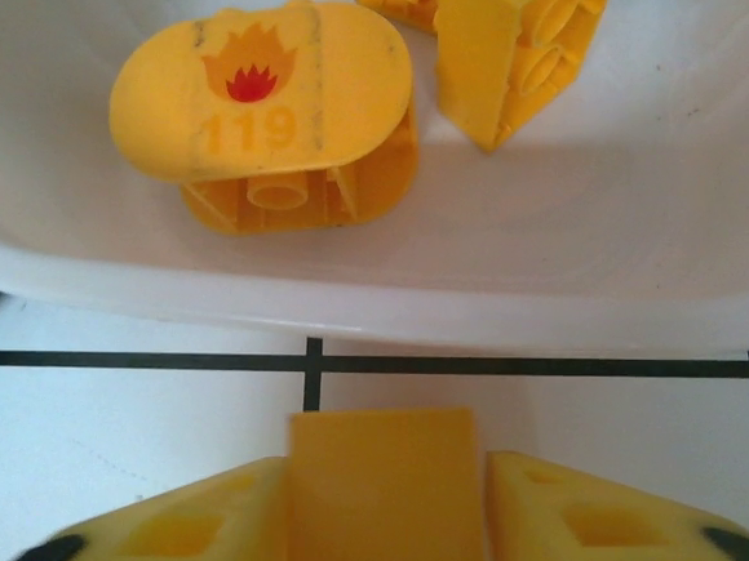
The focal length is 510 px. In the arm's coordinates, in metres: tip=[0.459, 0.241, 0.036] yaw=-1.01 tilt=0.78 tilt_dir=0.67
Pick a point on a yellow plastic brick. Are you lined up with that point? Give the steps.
Yellow plastic brick: pixel (384, 470)
Spot straight below the gripper: (387, 482)
Error right in the image ≈ 0.001 m
Error up in the image ≈ 0.003 m
Image right, in the arm's axes = (cos(yaw), sin(yaw)) = (cos(-1.01), sin(-1.01)) = (0.532, -0.847)
Image up, in the arm's axes = (-sin(yaw), cos(yaw)) = (0.847, 0.532)
Move = error right × image right + error up × image up = 0.001 × (0.532, -0.847) + 0.003 × (0.847, 0.532) = (0.003, 0.001) m
New position = tip + move = (0.459, 0.241) + (0.003, 0.001) = (0.462, 0.242) m
Length of the move = √(0.003² + 0.001²) = 0.003 m
Lined up (within 0.02 m)? 0.003 < 0.02, so yes
